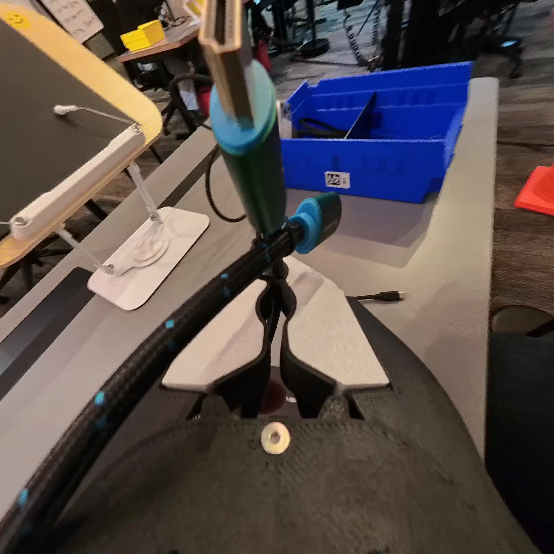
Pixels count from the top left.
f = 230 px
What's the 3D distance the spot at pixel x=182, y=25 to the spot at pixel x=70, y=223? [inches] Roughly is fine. 78
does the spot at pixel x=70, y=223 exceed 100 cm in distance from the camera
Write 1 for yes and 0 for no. 1
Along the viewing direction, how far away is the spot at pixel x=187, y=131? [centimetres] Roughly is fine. 256
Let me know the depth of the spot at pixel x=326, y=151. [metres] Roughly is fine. 0.35
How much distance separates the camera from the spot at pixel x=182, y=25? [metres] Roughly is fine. 2.02
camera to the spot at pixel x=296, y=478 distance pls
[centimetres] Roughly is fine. 4
